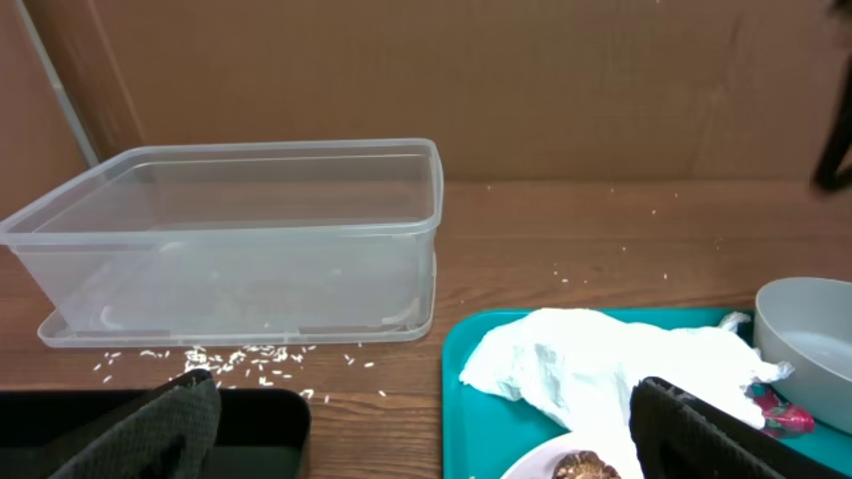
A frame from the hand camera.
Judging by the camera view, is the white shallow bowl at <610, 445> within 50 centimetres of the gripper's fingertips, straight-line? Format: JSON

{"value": true}

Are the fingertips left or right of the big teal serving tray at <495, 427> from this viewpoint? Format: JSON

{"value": "left"}

